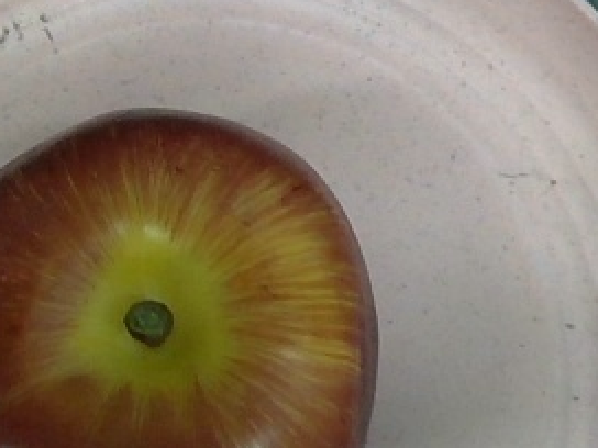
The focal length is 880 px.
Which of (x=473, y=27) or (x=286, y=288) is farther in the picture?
(x=473, y=27)

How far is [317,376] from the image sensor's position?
0.408 feet

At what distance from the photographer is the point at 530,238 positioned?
0.214 meters

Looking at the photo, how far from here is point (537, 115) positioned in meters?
0.214

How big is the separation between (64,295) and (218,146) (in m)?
0.032

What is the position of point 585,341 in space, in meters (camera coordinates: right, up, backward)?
(0.067, -0.027, -0.210)

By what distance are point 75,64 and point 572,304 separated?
0.130m

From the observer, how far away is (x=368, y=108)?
8.45 inches

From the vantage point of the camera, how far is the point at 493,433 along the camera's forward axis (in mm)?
204

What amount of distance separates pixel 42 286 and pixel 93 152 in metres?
0.022

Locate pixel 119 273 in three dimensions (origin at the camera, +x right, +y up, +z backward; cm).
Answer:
(-2.5, -0.7, -12.3)

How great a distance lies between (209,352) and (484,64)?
0.405 feet

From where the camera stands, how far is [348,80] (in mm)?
215

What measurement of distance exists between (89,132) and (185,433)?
0.158 feet

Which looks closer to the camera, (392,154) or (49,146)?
(49,146)

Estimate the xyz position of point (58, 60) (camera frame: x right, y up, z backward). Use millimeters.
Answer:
(-56, 38, -200)

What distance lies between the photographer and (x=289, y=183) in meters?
0.133

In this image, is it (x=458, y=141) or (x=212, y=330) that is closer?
(x=212, y=330)

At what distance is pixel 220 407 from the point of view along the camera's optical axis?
4.75 inches

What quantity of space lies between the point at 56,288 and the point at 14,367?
1.2cm

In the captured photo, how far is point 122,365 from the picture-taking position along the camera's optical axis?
0.120 metres
